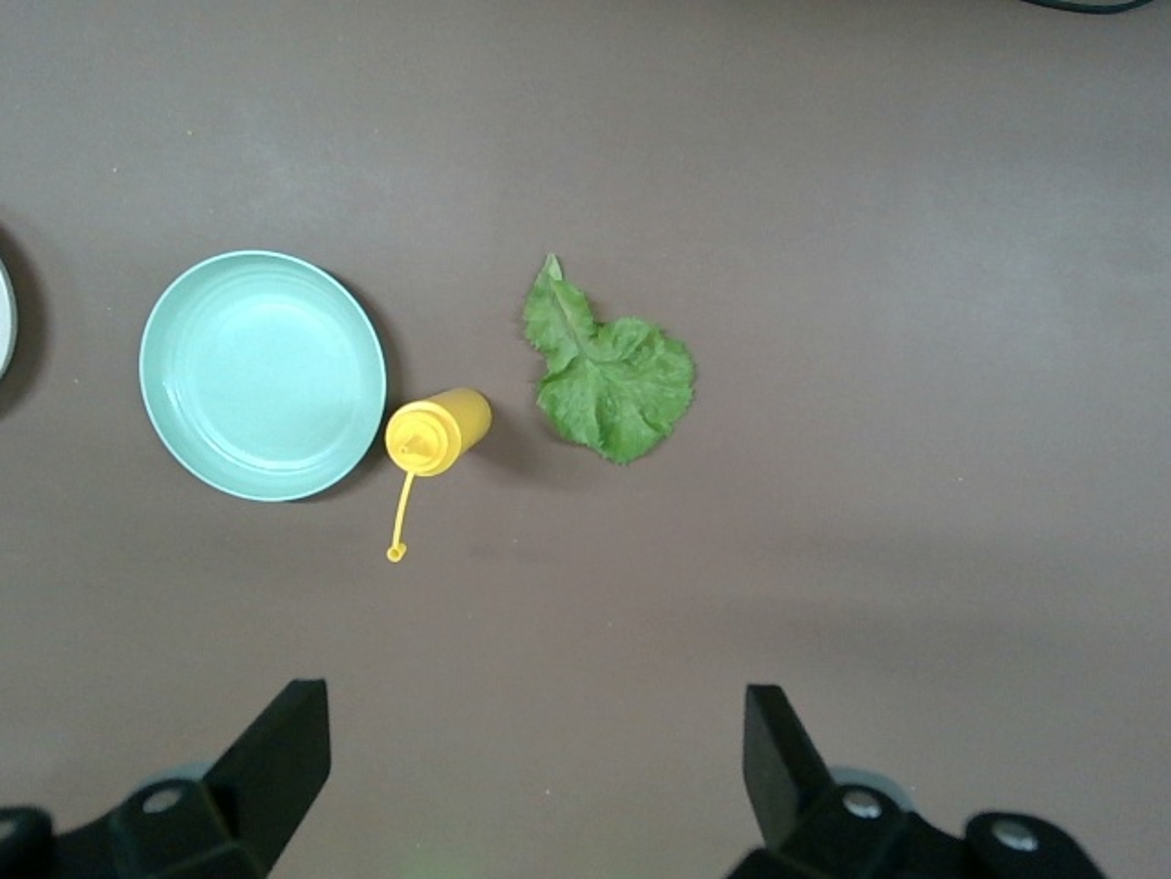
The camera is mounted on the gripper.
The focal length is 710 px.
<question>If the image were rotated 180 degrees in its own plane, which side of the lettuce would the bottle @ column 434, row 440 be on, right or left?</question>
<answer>Right.</answer>
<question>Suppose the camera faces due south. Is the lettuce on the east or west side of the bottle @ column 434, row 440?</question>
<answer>West.</answer>
